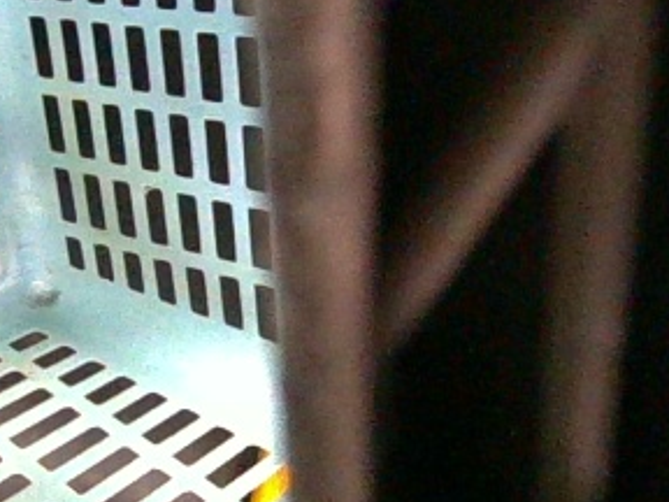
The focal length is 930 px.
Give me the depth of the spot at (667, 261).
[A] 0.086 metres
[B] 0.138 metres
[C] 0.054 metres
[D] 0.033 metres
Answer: [A] 0.086 metres
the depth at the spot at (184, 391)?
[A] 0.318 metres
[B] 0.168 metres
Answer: [A] 0.318 metres
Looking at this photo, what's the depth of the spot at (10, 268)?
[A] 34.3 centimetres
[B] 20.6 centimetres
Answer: [A] 34.3 centimetres
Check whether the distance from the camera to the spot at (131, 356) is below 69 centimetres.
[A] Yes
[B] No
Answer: [A] Yes
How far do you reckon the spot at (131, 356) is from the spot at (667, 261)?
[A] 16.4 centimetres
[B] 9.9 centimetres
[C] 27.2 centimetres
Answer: [C] 27.2 centimetres
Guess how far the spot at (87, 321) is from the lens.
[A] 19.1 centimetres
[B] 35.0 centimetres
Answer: [B] 35.0 centimetres
